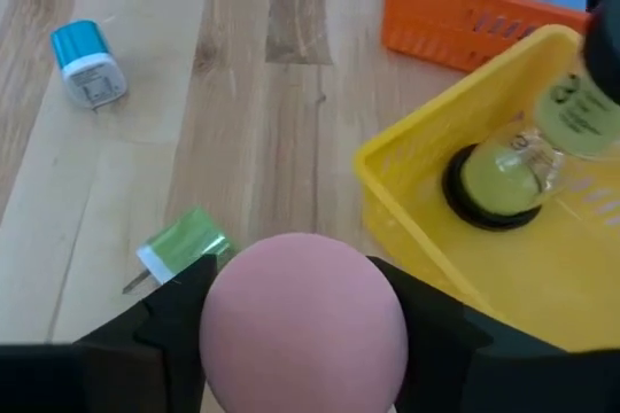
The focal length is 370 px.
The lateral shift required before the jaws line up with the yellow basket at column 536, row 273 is 12.1 centimeters to the right.
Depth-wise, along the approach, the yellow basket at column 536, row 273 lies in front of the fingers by 5.7 centimeters.
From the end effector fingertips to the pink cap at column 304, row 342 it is 3.7 centimeters.
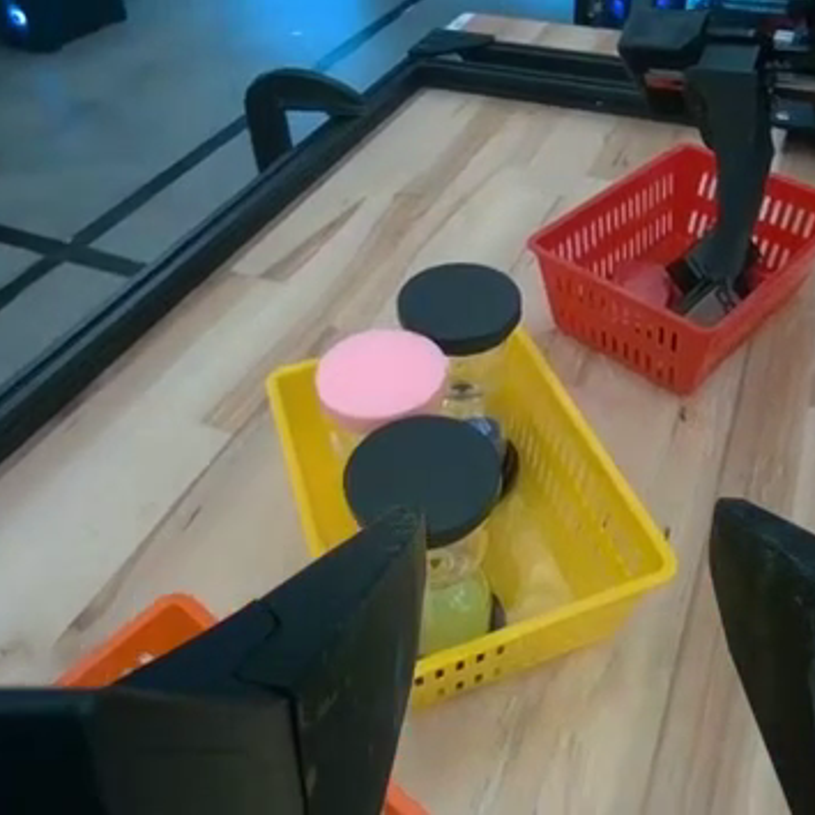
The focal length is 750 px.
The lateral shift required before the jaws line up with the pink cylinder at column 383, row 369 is 5.3 centimeters to the left.
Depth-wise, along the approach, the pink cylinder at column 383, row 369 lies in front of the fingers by 14.3 centimeters.
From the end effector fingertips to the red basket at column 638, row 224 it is 37.2 centimeters.
